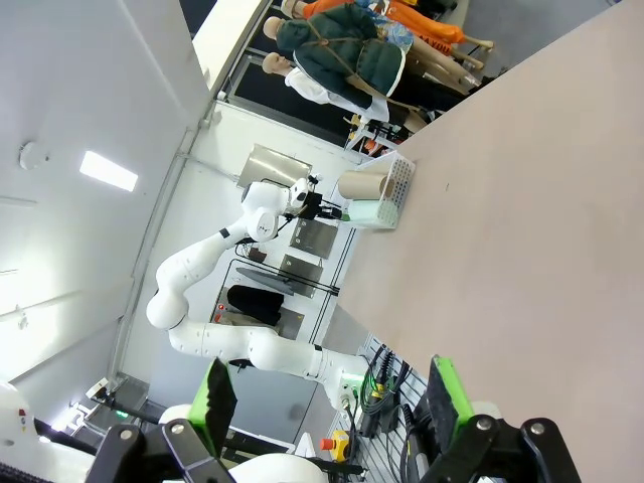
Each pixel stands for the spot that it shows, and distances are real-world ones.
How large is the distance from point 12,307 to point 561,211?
2667 millimetres

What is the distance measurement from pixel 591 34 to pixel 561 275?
1.186 ft

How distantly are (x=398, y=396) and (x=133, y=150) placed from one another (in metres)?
3.016

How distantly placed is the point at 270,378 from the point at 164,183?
2.585m

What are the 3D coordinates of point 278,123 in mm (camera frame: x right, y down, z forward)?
(-620, -1646, 4442)

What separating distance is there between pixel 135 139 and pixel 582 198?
3274 mm

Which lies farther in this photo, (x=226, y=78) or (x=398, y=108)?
(x=226, y=78)

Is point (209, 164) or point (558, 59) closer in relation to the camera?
point (558, 59)

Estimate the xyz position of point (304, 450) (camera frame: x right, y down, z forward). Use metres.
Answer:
(-0.085, 0.745, 1.242)

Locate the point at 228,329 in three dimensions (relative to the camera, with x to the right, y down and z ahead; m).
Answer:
(-0.291, 0.228, 1.044)

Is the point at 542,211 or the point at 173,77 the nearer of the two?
the point at 542,211

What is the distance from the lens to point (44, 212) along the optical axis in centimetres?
184.6

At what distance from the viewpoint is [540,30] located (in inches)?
72.22

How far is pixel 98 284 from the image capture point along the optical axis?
299.8 cm

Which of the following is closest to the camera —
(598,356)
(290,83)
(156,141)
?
(598,356)

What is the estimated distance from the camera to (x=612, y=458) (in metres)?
0.198

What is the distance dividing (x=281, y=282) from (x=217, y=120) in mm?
2210

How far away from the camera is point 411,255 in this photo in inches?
31.41

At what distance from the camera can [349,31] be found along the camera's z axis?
197.8 centimetres

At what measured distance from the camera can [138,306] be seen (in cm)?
397.6

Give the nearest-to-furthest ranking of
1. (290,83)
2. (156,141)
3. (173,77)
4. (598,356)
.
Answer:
(598,356) < (290,83) < (173,77) < (156,141)

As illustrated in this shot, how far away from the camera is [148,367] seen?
3.957 meters

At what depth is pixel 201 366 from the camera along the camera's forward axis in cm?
383.7
